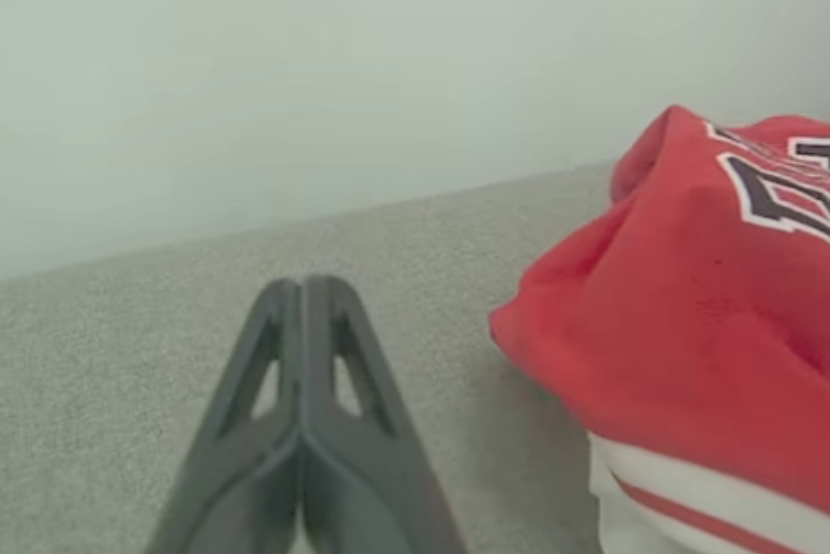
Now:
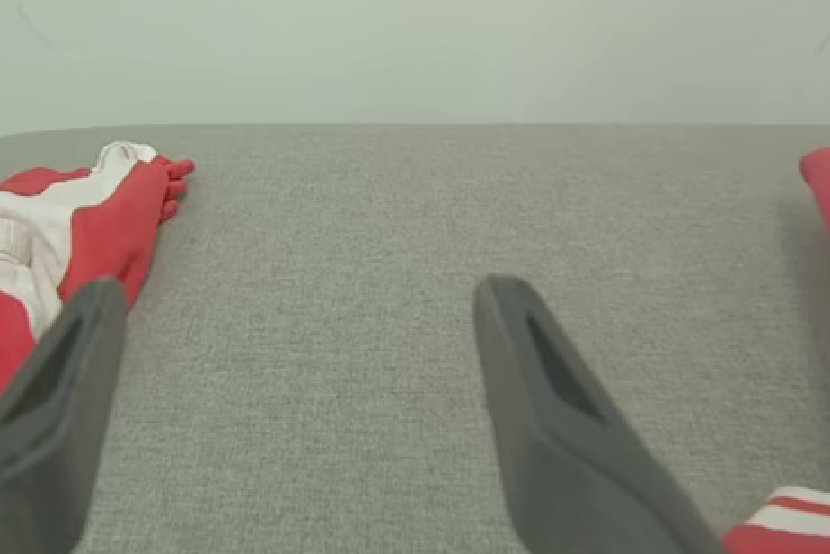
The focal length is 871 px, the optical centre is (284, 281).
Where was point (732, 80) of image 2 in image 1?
[304, 154]
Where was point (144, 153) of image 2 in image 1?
out of view
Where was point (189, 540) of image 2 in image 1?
out of view
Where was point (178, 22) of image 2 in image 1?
out of view
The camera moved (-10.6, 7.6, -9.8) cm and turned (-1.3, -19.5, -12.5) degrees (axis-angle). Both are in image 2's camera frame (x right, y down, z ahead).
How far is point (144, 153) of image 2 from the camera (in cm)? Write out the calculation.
In image 1: out of view, so can't triangulate
Depth by eye ~ 43.6 cm
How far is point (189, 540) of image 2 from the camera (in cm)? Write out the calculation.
In image 1: out of view, so can't triangulate
Depth by eye ~ 24.5 cm
